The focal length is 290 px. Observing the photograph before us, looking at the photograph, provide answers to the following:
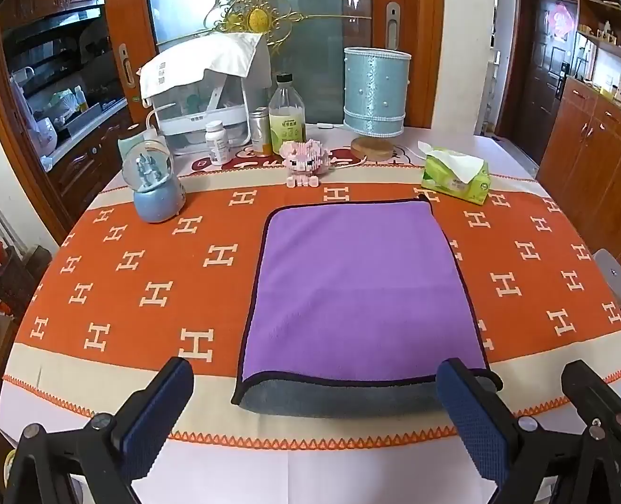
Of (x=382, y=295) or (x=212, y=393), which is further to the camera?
(x=382, y=295)

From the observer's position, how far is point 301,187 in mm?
543

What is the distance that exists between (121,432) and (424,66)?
2.966ft

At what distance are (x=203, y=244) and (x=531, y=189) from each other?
0.733m

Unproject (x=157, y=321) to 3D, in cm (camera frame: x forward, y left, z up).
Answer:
(34.6, 20.8, -9.1)

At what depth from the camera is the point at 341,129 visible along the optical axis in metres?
0.748

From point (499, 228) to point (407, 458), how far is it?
0.422 metres

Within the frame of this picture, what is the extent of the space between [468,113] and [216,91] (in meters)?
0.723

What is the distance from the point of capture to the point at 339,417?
0.848 ft

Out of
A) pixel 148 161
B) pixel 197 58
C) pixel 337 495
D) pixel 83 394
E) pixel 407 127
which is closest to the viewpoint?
pixel 337 495

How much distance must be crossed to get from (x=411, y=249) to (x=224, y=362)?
11.80 inches

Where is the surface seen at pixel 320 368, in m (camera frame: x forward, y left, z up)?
(0.295, -0.011, -0.125)

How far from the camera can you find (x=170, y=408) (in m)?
0.083

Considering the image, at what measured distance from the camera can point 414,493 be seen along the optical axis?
0.195 metres

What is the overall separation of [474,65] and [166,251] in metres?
0.917

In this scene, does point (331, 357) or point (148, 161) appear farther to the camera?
point (148, 161)

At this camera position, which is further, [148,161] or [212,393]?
[148,161]

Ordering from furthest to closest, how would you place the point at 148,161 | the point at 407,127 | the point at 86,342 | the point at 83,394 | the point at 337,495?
the point at 407,127 → the point at 148,161 → the point at 86,342 → the point at 83,394 → the point at 337,495

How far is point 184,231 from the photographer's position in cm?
47.2

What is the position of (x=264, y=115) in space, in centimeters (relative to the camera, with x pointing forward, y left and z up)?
(57.8, 9.9, 29.9)

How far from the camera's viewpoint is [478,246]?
1.378 feet

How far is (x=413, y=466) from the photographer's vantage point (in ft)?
0.709

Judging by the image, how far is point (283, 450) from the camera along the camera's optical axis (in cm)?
23.6
